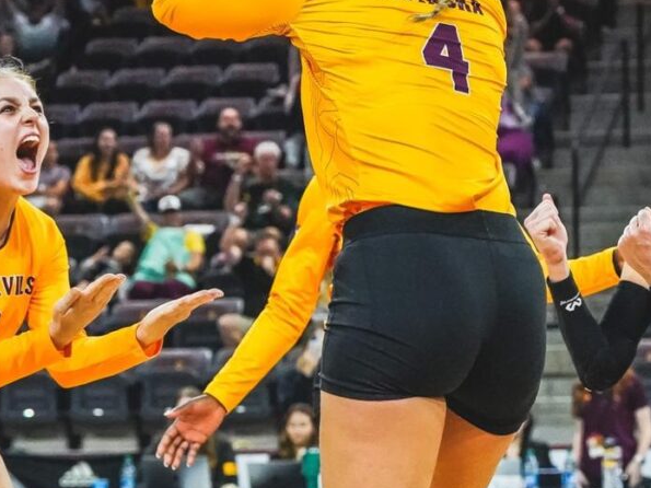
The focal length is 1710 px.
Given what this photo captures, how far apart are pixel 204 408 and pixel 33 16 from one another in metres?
14.5

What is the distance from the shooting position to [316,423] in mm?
10363

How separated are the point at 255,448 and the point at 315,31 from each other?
8099 millimetres

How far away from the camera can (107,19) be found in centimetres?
1847

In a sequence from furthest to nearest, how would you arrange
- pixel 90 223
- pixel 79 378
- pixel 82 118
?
pixel 82 118 > pixel 90 223 > pixel 79 378

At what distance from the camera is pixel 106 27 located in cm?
1828

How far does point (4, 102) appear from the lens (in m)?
4.83

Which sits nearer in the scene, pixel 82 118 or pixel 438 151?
pixel 438 151

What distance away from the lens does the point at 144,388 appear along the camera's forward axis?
12.0m

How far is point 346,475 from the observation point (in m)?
3.42

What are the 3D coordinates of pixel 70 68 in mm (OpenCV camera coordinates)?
(-2655, -1830, 17839)

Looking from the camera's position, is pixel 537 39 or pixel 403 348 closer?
pixel 403 348

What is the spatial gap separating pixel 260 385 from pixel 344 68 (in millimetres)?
8203

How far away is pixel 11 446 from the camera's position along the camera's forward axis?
12192mm

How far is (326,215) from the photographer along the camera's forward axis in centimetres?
374

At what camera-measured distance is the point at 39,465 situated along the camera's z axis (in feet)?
31.1

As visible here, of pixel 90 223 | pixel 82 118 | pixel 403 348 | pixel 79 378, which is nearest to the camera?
pixel 403 348

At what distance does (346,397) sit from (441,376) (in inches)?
7.7

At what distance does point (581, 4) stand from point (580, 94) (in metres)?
1.03

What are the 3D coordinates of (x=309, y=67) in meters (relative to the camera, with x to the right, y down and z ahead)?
(-0.04, -0.38, 3.70)

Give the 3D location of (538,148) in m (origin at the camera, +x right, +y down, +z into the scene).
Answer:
(1.87, -0.84, 14.90)

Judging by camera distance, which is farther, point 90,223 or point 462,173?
point 90,223

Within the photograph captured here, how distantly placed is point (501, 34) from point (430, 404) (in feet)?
2.91
